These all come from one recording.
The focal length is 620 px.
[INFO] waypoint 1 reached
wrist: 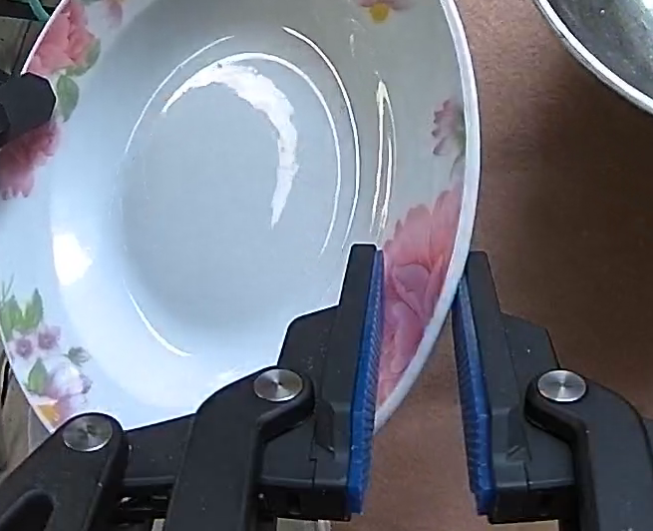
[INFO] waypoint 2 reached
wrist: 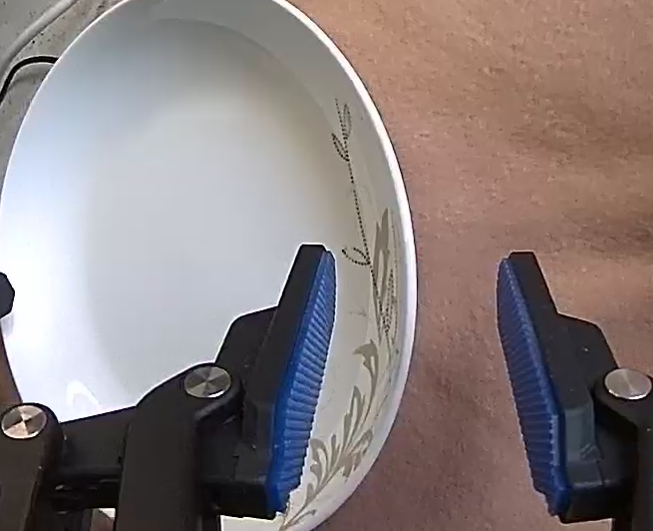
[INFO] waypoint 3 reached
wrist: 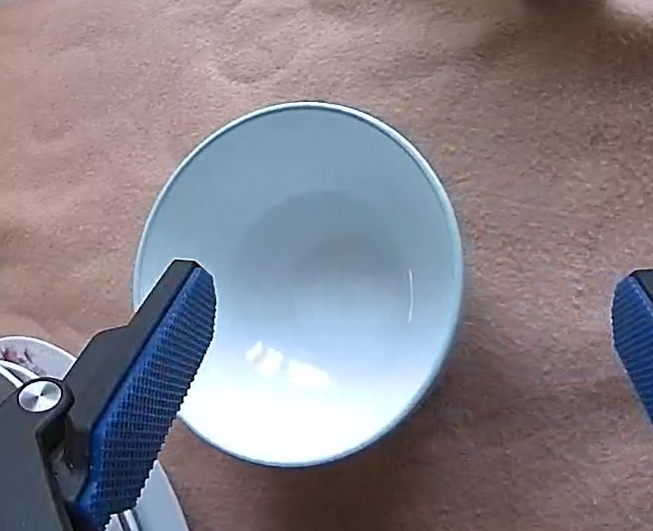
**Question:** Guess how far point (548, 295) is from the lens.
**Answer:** 204 mm

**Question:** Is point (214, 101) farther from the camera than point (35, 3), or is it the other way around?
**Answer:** point (35, 3)

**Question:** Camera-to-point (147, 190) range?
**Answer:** 285 mm

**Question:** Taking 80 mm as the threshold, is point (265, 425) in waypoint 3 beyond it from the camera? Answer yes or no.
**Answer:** yes

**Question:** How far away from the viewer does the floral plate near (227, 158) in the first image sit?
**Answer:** 180 mm

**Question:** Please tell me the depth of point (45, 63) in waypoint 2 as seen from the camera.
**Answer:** 315 mm

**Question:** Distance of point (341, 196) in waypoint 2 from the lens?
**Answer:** 176 mm

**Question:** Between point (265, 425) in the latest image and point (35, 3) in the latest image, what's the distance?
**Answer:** 352 mm

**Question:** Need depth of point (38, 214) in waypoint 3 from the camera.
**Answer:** 319 mm

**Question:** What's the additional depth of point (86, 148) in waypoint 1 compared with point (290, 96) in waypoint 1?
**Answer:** 36 mm

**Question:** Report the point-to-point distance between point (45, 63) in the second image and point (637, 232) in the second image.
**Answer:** 316 mm

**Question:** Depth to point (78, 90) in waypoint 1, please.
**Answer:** 200 mm

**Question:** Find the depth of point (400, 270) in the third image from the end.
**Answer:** 129 mm

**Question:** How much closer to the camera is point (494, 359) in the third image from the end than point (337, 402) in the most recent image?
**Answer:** 113 mm

